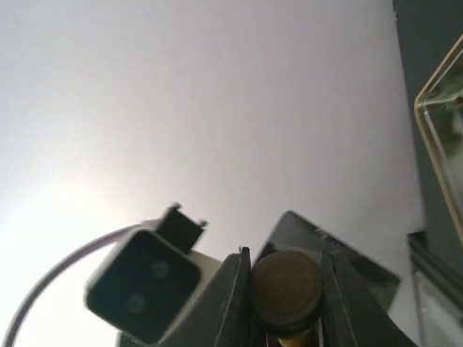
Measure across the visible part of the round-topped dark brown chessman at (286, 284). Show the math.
True size ~ 1.6 cm
Opposite edges: (286, 251), (286, 336)
Size in pixels = 336 - 251 = 85 px
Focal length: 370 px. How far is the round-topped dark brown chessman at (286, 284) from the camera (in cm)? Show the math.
Distance from the camera = focal length * true size / size in pixels = 370 * 1.6 / 85 = 7.0 cm
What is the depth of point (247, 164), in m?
0.65
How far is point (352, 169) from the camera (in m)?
0.66
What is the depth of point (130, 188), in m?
0.63
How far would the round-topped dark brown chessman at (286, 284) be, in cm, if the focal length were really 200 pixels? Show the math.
Distance from the camera = focal length * true size / size in pixels = 200 * 1.6 / 85 = 3.8 cm
